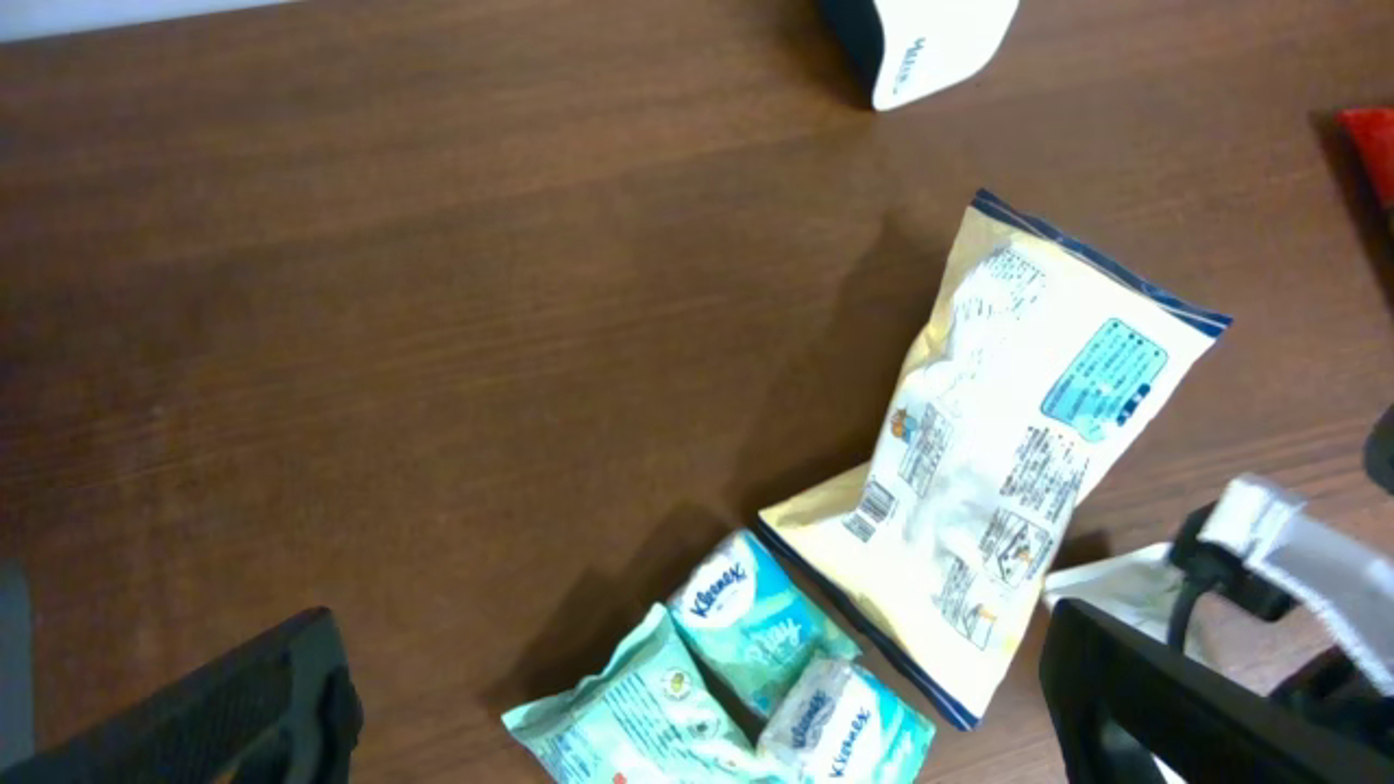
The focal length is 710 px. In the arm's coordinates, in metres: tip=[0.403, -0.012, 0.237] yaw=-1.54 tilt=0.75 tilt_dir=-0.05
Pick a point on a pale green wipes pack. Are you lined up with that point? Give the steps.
Pale green wipes pack: at (637, 728)
Spot straight below the gripper: (657, 618)
Error right in the picture ~ -0.007 m
Error up in the picture ~ -0.043 m
Picture right, in the arm's axes = (cos(yaw), sin(yaw)) = (cos(-1.54), sin(-1.54)) = (0.031, -1.000)
Picture up, in the arm's axes = (-sin(yaw), cos(yaw)) = (1.000, 0.031)
Move = error right * picture right + error up * picture up = -0.007 * (0.031, -1.000) + (-0.043) * (1.000, 0.031) = (-0.043, 0.006) m
Goal = tip + move = (0.403, -0.012) + (-0.043, 0.006) = (0.360, -0.006) m
Distance to move = sqrt((-0.043)**2 + 0.006**2) = 0.043 m
Lined up (within 0.02 m)? 0.043 >= 0.02, so no
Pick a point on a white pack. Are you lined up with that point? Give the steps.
White pack: at (1057, 347)
Spot straight below the gripper: (657, 618)
Error right in the picture ~ 0.187 m
Error up in the picture ~ 0.125 m
Picture right, in the arm's axes = (cos(yaw), sin(yaw)) = (cos(-1.54), sin(-1.54)) = (0.031, -1.000)
Picture up, in the arm's axes = (-sin(yaw), cos(yaw)) = (1.000, 0.031)
Move = error right * picture right + error up * picture up = 0.187 * (0.031, -1.000) + 0.125 * (1.000, 0.031) = (0.131, -0.183) m
Goal = tip + move = (0.403, -0.012) + (0.131, -0.183) = (0.534, -0.195) m
Distance to move = sqrt(0.131**2 + (-0.183)**2) = 0.225 m
Lined up (within 0.02 m)? 0.225 >= 0.02, so no
